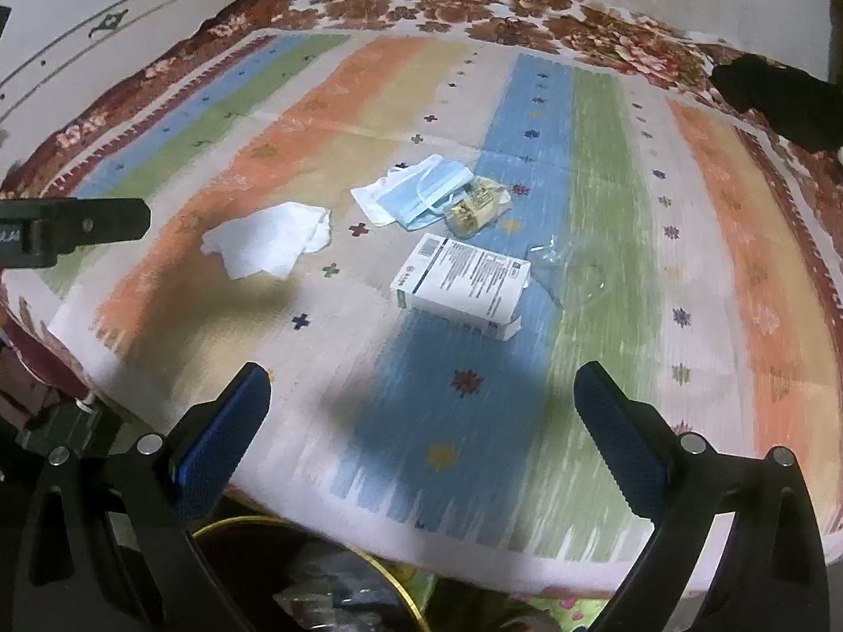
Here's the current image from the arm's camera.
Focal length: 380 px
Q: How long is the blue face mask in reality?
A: 0.090 meters
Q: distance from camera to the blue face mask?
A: 0.368 meters
